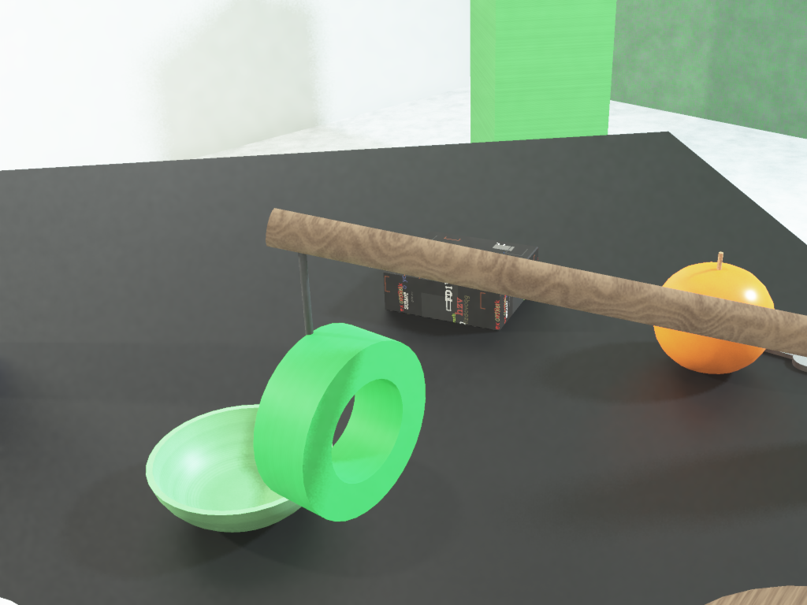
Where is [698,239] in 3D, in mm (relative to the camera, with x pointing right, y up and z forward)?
(229, 49, 718)

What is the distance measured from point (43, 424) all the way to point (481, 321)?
0.887ft

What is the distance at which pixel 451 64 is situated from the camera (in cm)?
375.2

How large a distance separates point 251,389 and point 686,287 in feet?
0.84

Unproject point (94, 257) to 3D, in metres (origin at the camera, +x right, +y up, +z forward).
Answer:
(-0.243, 0.035, 0.728)

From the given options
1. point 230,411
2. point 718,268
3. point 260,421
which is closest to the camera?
point 260,421

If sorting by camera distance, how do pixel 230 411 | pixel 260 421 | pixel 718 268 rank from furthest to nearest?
pixel 718 268 > pixel 230 411 > pixel 260 421

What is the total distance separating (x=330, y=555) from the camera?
414mm

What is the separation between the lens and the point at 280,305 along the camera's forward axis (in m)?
0.64

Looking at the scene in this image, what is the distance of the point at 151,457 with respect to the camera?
44.0 cm

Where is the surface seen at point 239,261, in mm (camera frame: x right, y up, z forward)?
(-126, 32, 712)

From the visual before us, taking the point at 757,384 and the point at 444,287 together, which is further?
the point at 444,287

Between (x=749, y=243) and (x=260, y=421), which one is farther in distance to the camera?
(x=749, y=243)

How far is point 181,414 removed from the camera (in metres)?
0.52

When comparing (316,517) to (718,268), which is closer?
(316,517)

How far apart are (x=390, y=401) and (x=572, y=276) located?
0.07 meters

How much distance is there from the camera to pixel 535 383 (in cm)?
53.9

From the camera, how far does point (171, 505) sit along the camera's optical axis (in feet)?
1.34

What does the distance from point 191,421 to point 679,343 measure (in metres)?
0.27

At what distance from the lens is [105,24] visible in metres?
2.74

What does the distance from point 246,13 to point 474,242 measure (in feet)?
8.61

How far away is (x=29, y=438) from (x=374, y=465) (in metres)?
0.30

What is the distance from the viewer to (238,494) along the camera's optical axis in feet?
1.47
